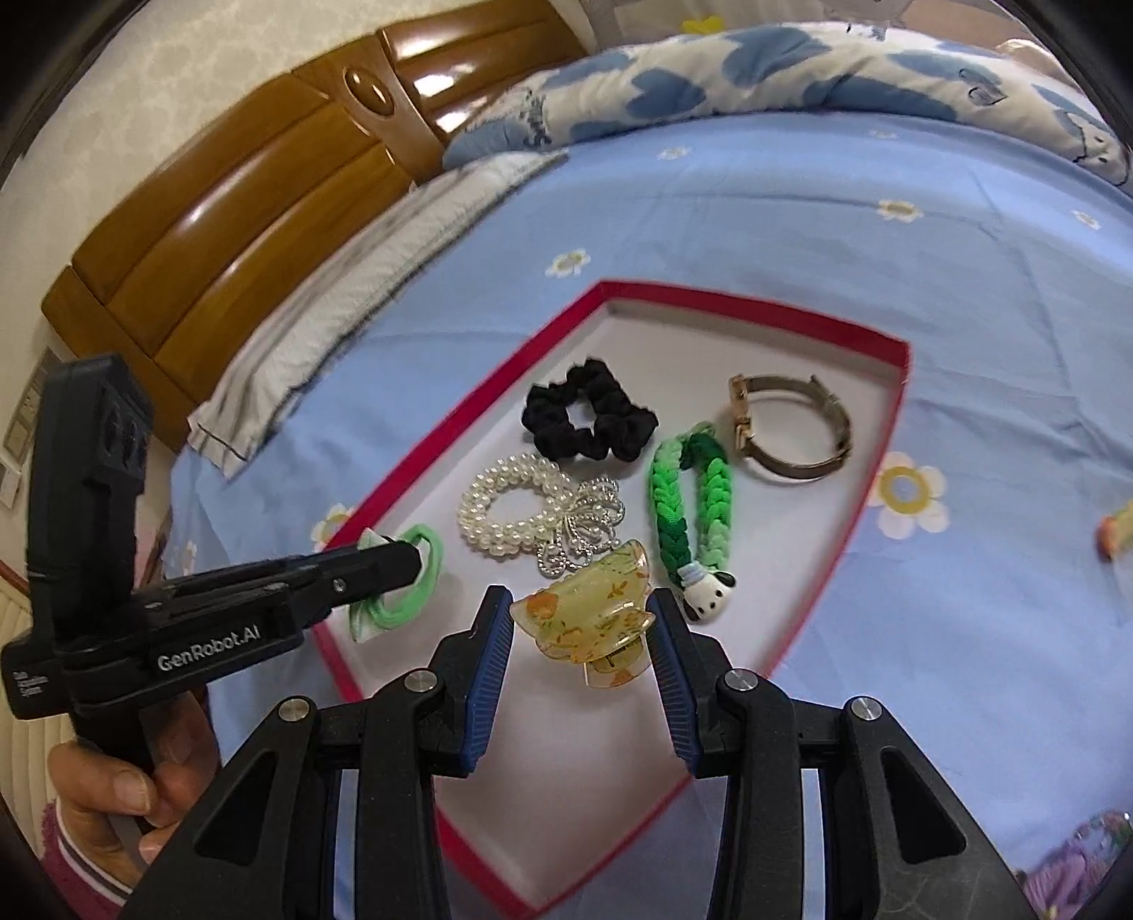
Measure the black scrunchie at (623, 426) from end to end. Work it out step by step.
True size ≈ 5.3 cm
Endpoints: (547, 458), (620, 387)
Apparent size = √((620 - 547)² + (458 - 387)²) = 102 px
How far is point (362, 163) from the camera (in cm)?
71.2
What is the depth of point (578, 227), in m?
0.417
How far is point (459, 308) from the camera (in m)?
0.405
